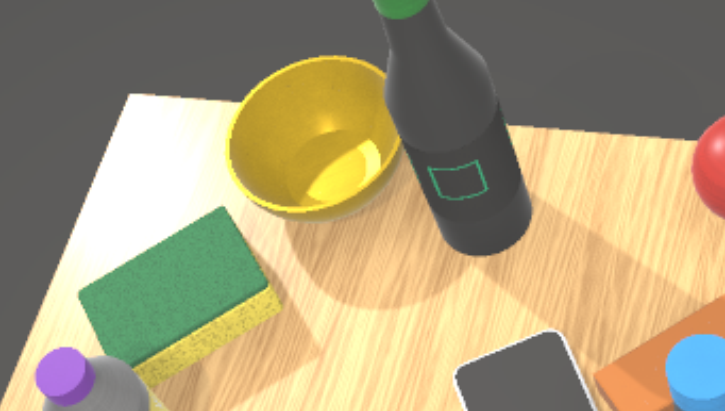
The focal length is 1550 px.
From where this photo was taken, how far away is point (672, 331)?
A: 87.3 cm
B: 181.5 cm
A
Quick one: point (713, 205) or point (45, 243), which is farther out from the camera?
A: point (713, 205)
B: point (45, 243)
B
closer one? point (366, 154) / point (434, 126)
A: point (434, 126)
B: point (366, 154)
A
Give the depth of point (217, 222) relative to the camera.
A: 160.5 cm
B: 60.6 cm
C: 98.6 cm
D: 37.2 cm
C
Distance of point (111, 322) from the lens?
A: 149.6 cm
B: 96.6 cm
B
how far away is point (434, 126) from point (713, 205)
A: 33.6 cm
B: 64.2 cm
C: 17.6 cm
C
